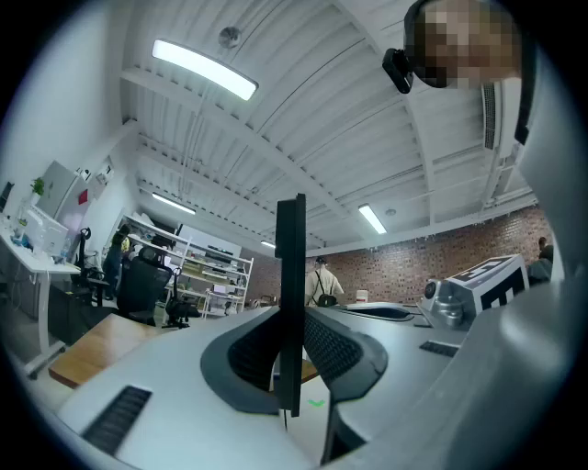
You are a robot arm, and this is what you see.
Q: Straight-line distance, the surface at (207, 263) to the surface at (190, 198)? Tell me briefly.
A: Somewhere around 5.8 feet.
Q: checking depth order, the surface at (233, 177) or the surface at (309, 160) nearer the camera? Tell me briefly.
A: The surface at (309, 160) is closest.
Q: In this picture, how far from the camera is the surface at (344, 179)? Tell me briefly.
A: Somewhere near 7.1 feet.
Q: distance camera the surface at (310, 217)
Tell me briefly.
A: It's roughly 10.8 feet from the lens.
